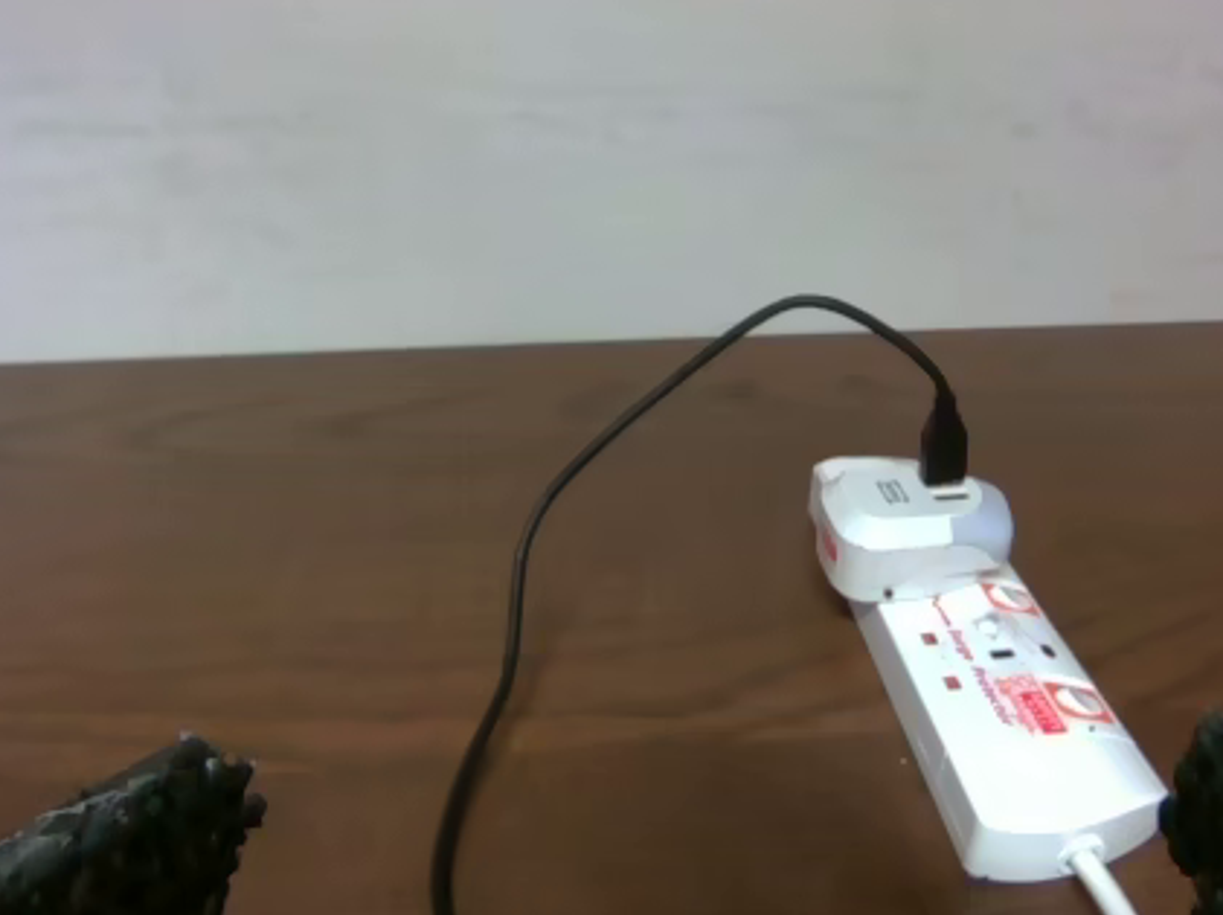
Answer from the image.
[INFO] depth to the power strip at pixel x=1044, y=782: 27.8 centimetres
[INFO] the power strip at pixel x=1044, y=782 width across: 6.5 centimetres
